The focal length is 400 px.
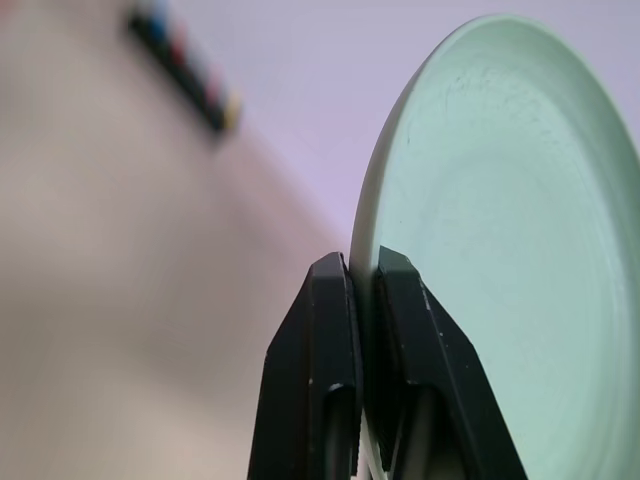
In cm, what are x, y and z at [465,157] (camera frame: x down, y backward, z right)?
(-3.0, -14.3, 5.5)

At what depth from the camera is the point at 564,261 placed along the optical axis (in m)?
0.18

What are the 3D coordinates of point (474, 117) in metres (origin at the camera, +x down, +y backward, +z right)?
(-0.045, -0.143, 0.058)

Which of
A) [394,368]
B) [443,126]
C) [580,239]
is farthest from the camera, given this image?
[580,239]

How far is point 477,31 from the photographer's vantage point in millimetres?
130

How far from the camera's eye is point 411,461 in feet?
0.21

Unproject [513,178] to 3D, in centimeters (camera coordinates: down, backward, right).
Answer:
(-2.5, -16.1, 8.1)

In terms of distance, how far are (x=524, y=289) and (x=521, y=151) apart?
5.7cm

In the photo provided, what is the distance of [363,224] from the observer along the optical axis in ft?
0.28

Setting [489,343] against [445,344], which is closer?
[445,344]

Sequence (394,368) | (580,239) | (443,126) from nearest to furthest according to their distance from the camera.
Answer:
(394,368) → (443,126) → (580,239)

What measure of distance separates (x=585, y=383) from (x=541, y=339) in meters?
0.04

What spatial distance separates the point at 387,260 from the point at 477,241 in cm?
7.6

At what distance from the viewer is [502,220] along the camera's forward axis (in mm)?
154

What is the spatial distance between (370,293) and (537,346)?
11.3 cm

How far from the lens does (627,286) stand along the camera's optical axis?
0.624ft

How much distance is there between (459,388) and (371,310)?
0.02m

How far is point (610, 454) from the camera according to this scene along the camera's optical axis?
0.516 ft

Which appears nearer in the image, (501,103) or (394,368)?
(394,368)

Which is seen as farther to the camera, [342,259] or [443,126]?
[443,126]

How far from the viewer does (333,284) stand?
7.4 cm

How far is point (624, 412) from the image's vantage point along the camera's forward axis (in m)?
0.17

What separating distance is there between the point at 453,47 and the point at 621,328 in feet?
0.51
